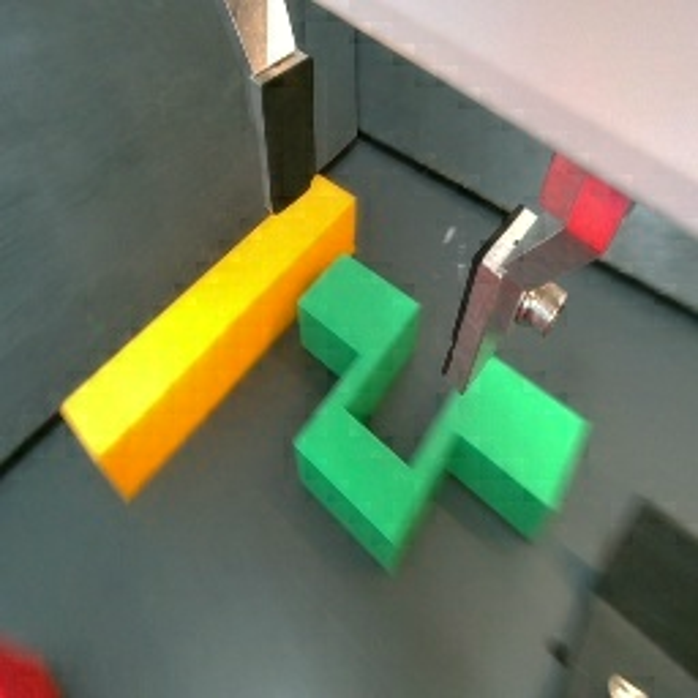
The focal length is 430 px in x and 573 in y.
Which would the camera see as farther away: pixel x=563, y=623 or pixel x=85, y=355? pixel x=85, y=355
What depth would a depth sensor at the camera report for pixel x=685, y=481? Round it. about 9 inches
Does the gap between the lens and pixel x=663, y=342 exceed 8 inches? yes
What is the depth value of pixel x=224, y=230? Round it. about 12 inches
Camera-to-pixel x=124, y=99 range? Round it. about 11 inches
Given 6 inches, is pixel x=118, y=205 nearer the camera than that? no
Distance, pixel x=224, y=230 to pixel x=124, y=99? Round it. about 4 inches
